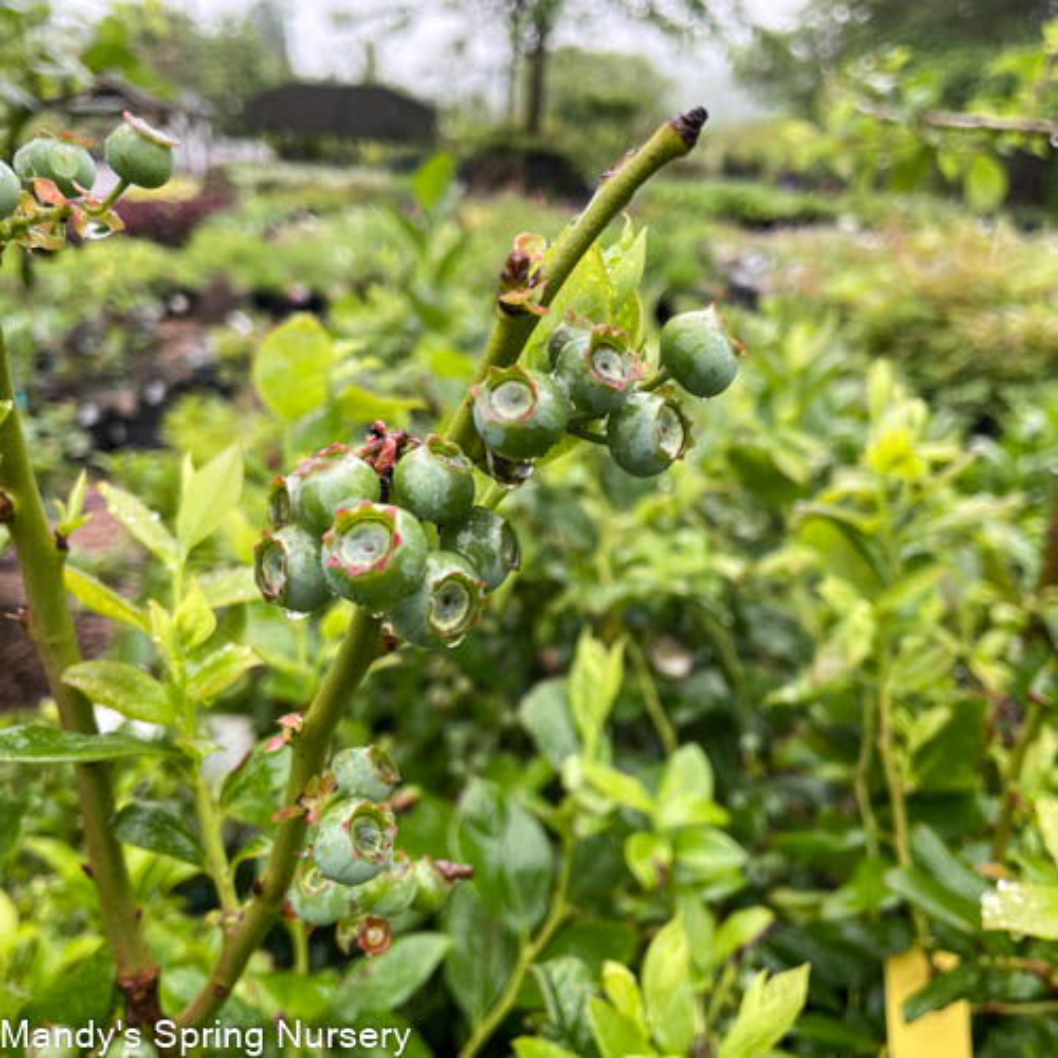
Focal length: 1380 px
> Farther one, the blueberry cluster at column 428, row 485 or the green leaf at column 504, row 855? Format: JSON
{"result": "green leaf"}
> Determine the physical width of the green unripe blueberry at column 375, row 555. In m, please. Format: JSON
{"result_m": 0.011}
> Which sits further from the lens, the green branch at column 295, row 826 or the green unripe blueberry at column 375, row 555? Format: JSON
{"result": "green branch"}
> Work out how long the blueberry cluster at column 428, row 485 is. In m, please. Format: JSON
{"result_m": 0.054}
